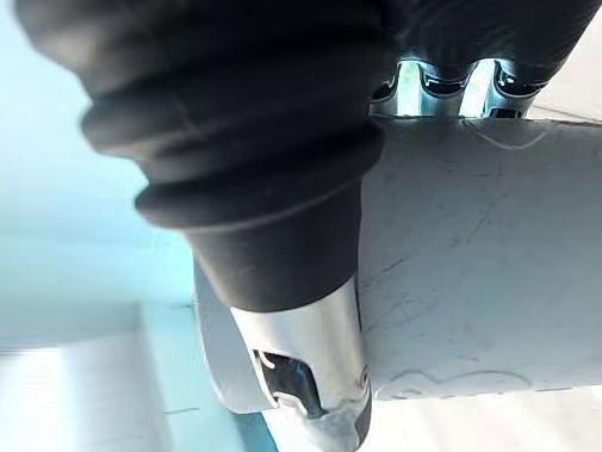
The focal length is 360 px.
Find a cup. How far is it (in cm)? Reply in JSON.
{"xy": [542, 260], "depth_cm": 8.8}
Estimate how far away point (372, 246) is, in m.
0.08
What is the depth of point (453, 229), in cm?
8.5
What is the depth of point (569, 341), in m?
0.09
